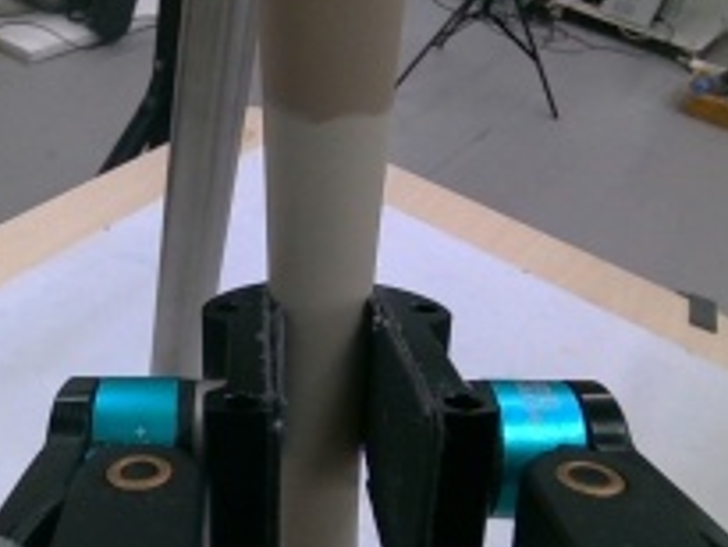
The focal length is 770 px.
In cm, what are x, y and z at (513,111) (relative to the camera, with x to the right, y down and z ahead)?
(46.7, -51.9, 262.4)

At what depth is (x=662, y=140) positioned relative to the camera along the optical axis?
106.58 inches

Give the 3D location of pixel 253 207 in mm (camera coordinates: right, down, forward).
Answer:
(-89, -52, 610)

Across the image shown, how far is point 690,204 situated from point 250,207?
2.013 meters

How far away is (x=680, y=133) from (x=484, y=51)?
754 millimetres

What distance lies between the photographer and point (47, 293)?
1.542ft

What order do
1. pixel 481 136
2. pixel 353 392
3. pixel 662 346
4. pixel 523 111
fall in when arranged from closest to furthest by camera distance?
pixel 353 392 → pixel 662 346 → pixel 481 136 → pixel 523 111

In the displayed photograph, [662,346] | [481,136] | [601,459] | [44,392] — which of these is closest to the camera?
[601,459]

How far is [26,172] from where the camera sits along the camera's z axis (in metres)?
1.678

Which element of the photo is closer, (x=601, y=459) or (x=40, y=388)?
(x=601, y=459)

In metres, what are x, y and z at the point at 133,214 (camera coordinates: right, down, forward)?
(-0.173, -0.044, 0.562)

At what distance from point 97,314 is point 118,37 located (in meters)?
2.105

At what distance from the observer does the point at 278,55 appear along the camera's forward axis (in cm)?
8.5

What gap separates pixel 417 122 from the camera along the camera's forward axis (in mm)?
2397

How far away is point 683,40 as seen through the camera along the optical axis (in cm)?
349.9

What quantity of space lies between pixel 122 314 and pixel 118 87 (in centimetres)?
180.4

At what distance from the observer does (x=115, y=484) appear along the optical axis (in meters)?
0.066

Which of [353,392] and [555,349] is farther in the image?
[555,349]

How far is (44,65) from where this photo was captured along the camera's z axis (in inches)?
82.99

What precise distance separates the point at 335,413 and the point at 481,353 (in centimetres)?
44.0

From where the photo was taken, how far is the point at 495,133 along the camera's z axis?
2.455 metres

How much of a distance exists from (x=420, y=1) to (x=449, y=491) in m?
3.480
